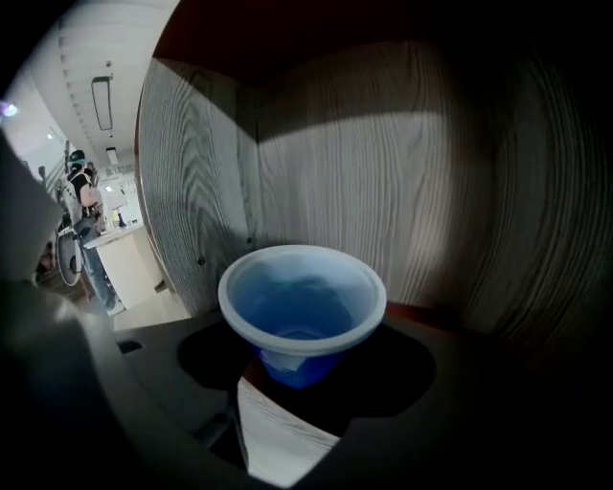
- Tell me the distance from the viewpoint to the spot at [404, 211]. A rough figure will do.
- Approx. 109 mm
- Which one is more distant from the lens: the spot at [235, 134] or the spot at [313, 252]?
- The spot at [235, 134]
- hey which is further back, the spot at [201, 130] or the spot at [283, 166]
- The spot at [283, 166]
- What distance is the cup near [302, 306] from the camera at? A rough figure will do.
- Approx. 100 mm
- distance from camera to the spot at [187, 213]? A rough figure will do.
- Approx. 113 mm
- For the log: distance between the cup near [302, 306] and the spot at [283, 166]? A rough figure will do.
- Approx. 151 mm
- Tell me the distance between the camera and the spot at [303, 144]. A rough figure will do.
- Approx. 136 mm
- Distance between the spot at [303, 144] and the spot at [313, 252] please
A rough figure will do.
- Approx. 119 mm
